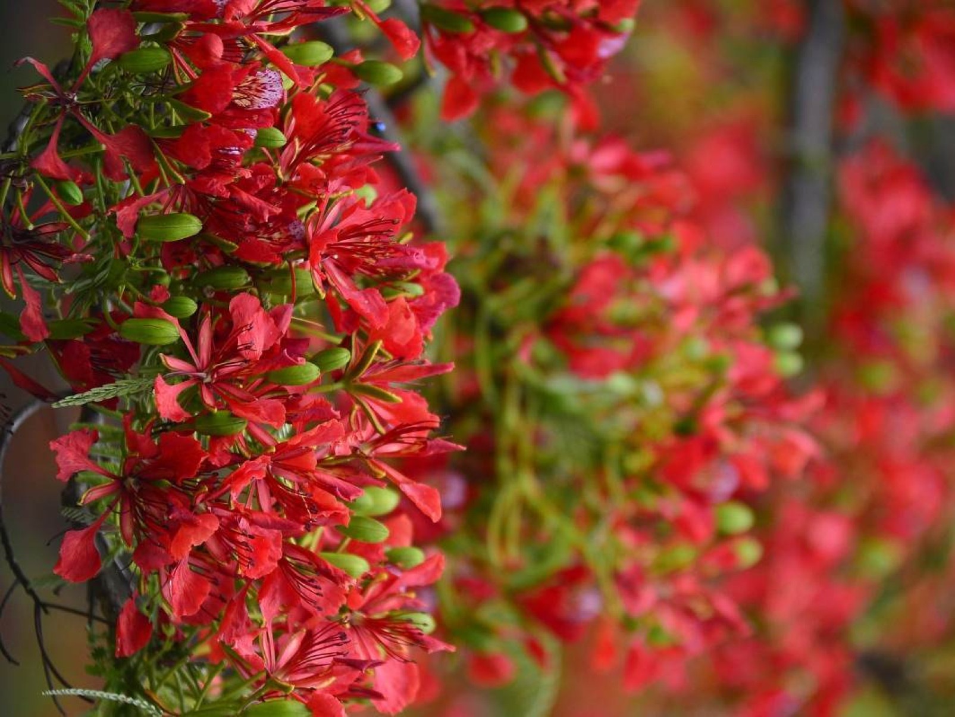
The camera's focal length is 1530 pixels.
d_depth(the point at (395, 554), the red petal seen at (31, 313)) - 8.7 centimetres
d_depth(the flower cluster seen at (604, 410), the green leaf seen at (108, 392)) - 31.7 centimetres
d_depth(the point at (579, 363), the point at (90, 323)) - 28.7 centimetres
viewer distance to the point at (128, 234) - 56.8 centimetres
